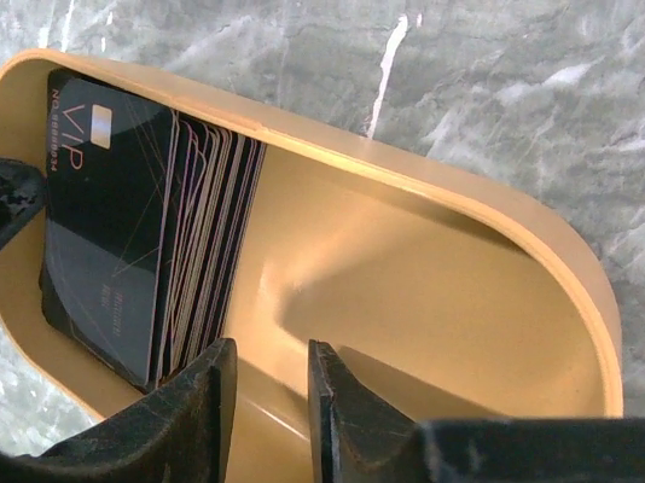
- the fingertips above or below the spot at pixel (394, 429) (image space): above
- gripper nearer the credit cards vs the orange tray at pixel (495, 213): the credit cards
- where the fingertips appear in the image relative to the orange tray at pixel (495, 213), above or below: below
